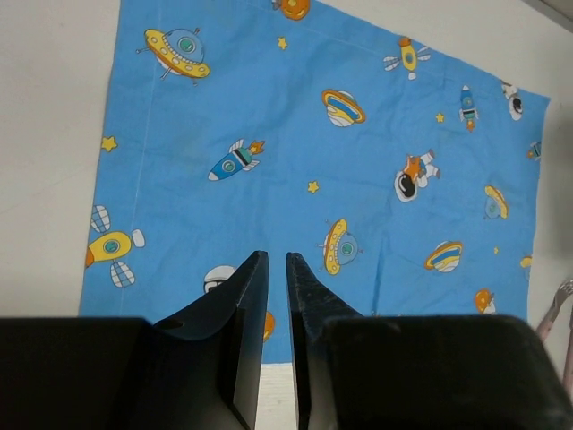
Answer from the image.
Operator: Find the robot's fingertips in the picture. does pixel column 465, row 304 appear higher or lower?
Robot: lower
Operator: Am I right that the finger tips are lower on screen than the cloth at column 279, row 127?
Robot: yes
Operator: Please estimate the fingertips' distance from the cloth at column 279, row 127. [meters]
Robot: 0.209
